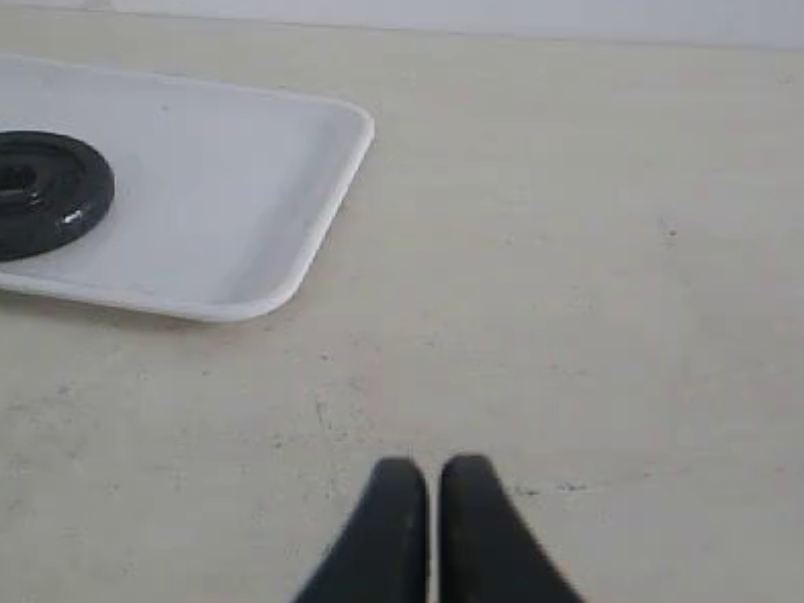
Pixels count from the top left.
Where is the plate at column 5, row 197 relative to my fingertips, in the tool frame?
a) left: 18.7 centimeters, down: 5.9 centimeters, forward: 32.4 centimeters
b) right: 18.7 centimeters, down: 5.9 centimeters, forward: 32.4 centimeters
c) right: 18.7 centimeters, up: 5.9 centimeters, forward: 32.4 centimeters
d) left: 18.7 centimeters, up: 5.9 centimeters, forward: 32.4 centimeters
a) left: 18.7 centimeters, down: 5.9 centimeters, forward: 32.4 centimeters
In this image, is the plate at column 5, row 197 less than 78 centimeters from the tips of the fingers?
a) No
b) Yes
b) Yes
